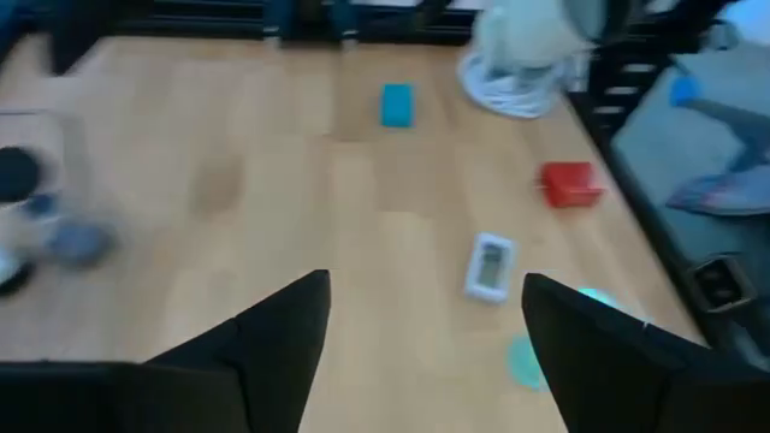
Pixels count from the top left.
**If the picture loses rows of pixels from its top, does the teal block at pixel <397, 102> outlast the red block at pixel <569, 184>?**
no

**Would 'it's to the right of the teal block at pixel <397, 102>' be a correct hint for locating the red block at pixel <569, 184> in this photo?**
yes

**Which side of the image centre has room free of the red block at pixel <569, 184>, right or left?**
left

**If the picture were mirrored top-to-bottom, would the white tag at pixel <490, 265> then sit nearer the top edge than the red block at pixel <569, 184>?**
yes

